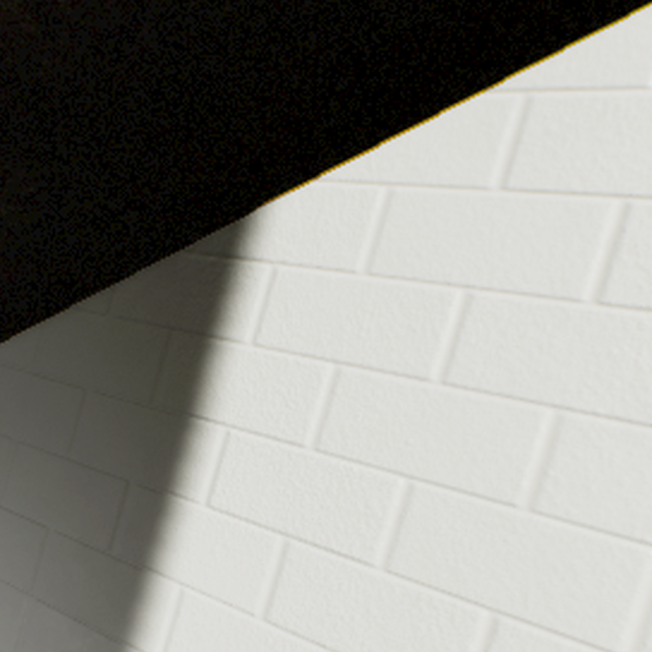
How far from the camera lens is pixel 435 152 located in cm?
148

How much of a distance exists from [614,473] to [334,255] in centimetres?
64

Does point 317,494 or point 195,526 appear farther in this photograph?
point 195,526

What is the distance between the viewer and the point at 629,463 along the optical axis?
118 cm

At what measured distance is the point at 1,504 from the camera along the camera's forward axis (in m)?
1.75

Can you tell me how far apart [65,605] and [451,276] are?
1067mm

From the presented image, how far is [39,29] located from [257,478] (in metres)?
0.81

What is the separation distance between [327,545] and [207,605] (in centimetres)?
29

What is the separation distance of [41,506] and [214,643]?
22.8 inches

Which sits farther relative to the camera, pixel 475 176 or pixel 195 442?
pixel 195 442

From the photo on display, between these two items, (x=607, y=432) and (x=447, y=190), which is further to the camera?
(x=447, y=190)

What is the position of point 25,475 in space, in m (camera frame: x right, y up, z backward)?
(-0.73, -0.36, -1.74)

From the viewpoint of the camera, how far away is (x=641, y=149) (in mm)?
1317

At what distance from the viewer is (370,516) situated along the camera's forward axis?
4.35 feet

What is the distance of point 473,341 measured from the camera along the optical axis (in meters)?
1.34

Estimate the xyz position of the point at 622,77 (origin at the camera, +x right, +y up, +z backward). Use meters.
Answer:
(0.45, 0.36, -1.37)

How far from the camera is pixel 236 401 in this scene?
5.00ft

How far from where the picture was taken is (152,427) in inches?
63.1

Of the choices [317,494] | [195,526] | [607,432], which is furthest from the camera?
[195,526]

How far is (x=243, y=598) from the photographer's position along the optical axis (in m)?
1.39

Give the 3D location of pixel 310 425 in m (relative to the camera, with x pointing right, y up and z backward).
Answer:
(-0.03, -0.19, -1.43)

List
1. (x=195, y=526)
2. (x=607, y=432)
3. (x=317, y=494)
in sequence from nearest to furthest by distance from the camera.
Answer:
1. (x=607, y=432)
2. (x=317, y=494)
3. (x=195, y=526)

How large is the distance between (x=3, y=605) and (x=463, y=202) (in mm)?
1334
